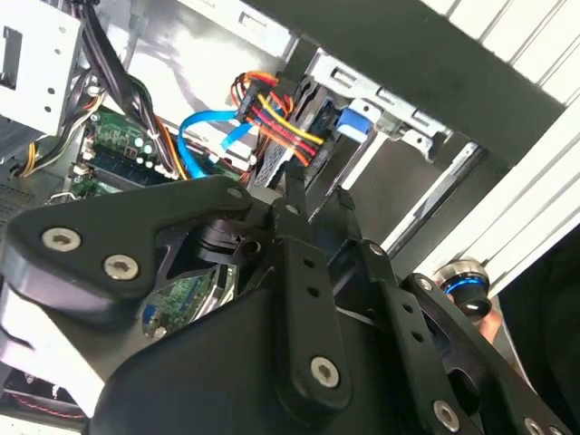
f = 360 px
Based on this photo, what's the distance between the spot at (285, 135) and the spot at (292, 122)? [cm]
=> 4.6
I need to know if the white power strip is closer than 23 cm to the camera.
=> White power strip not visible
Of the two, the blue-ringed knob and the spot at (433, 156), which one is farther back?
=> blue-ringed knob
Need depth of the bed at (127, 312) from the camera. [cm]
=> No bed visible
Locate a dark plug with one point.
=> (249, 102)
